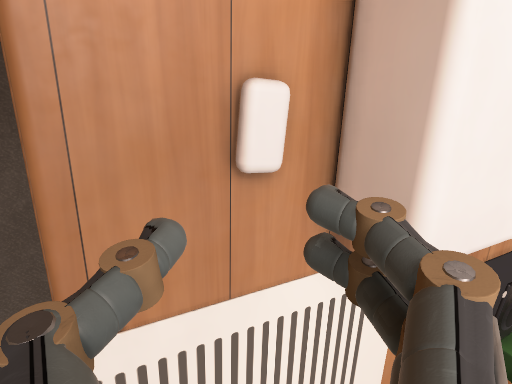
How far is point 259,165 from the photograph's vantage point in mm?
324

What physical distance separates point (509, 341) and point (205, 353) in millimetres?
820

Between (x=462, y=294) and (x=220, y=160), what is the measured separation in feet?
0.921

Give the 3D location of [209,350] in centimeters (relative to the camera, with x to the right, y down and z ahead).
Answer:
(-5.4, 18.5, 39.3)

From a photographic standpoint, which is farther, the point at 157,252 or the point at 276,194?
the point at 276,194

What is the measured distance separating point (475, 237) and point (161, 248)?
1.186 ft

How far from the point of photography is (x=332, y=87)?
36.8cm

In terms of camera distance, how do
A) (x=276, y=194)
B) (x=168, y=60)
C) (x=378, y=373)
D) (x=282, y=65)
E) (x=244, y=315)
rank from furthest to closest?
(x=378, y=373) > (x=244, y=315) > (x=276, y=194) > (x=282, y=65) > (x=168, y=60)

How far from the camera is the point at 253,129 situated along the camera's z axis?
0.310 m

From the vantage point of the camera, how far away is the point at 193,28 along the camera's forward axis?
282mm

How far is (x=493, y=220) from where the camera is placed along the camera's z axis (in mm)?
361

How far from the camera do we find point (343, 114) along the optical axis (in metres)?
0.374

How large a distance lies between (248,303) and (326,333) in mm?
161

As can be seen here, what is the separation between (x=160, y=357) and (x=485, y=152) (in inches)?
15.17

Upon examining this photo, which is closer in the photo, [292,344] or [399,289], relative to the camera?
[399,289]

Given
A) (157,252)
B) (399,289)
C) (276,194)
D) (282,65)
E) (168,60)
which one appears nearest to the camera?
(399,289)

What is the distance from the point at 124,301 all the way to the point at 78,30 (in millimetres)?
236

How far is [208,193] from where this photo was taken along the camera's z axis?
0.335m

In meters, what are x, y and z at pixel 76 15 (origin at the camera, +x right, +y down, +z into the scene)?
(-0.129, -0.127, 0.242)

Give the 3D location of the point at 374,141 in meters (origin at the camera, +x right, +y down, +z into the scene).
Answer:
(0.119, -0.051, 0.338)

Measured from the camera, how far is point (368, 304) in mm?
95

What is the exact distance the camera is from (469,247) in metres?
0.354

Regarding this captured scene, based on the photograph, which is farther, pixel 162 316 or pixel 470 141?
pixel 162 316
